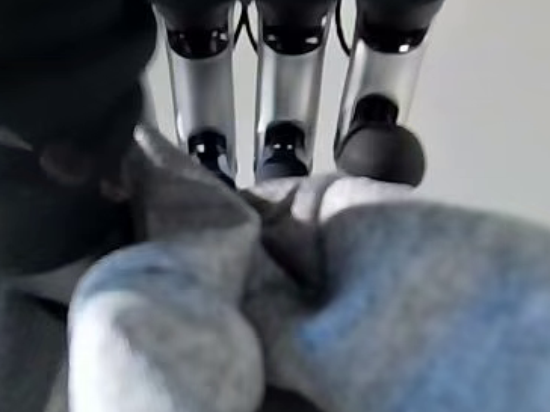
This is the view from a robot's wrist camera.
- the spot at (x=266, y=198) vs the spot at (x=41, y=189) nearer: spot at (x=41, y=189)
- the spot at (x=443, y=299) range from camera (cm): 7
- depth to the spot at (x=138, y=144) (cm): 8
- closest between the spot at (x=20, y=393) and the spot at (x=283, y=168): spot at (x=20, y=393)
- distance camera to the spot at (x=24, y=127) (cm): 6
